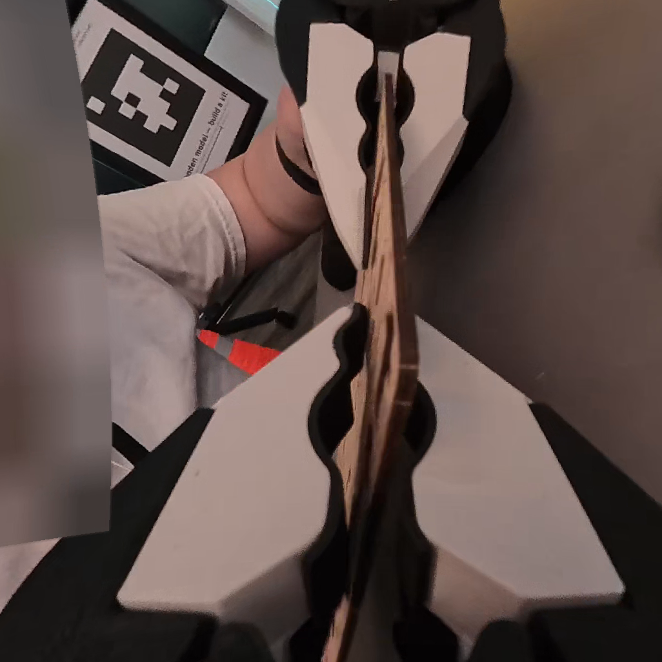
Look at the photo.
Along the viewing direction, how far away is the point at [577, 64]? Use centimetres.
24.8 centimetres
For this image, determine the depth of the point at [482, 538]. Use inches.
2.7 inches
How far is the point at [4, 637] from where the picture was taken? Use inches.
2.5 inches
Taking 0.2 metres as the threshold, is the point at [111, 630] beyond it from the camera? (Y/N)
N
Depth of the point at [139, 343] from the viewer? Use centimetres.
36.9 centimetres
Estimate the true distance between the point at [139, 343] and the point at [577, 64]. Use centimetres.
31.0 centimetres
